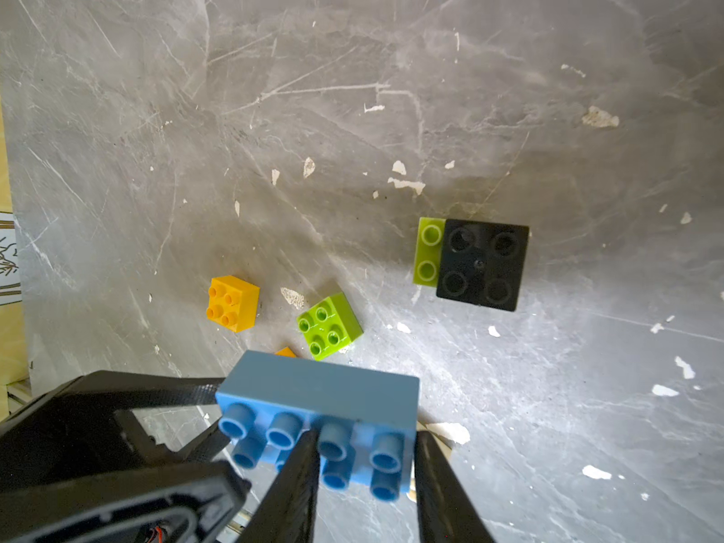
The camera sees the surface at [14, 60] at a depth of 348 millimetres.
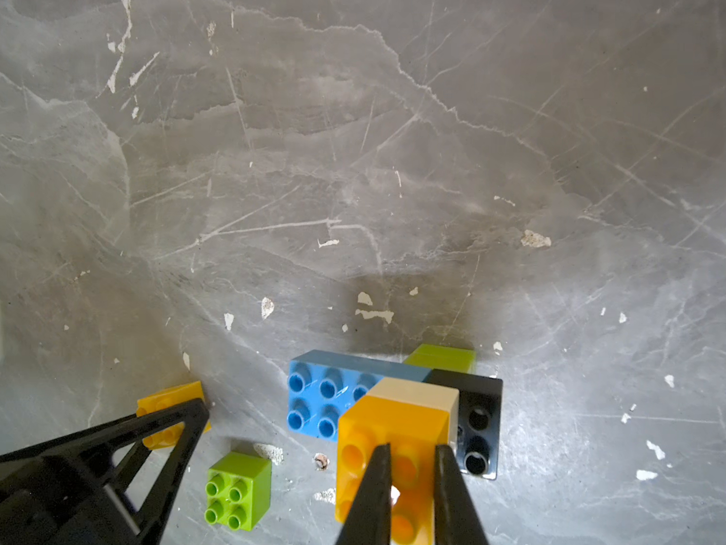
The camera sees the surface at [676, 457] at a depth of 140 millimetres.
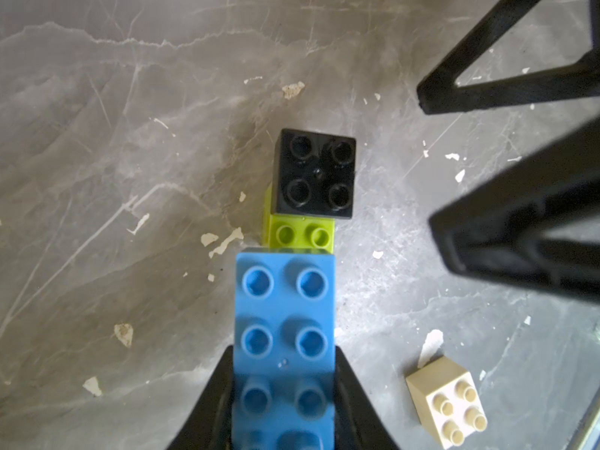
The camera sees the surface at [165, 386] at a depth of 137 millimetres.
